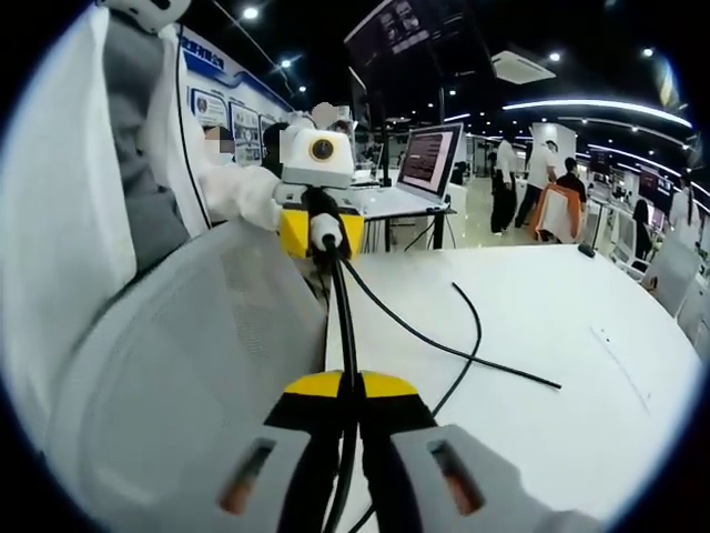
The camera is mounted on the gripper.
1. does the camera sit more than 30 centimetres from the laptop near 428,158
yes
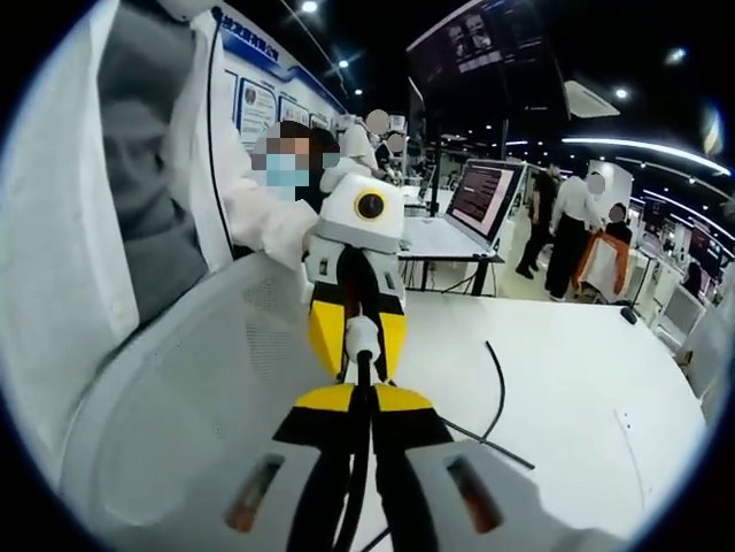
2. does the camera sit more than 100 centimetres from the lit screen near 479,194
no
